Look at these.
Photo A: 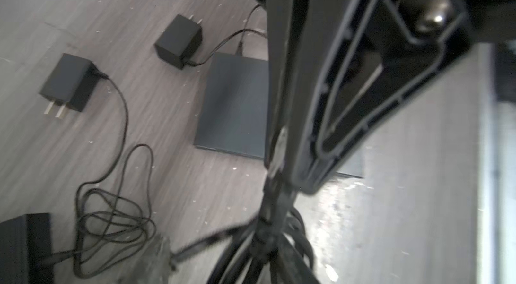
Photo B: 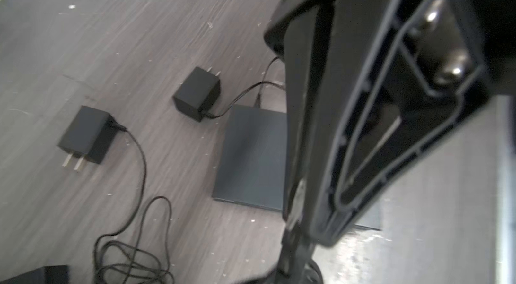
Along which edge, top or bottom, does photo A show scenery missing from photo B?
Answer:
bottom
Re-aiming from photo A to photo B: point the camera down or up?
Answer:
up
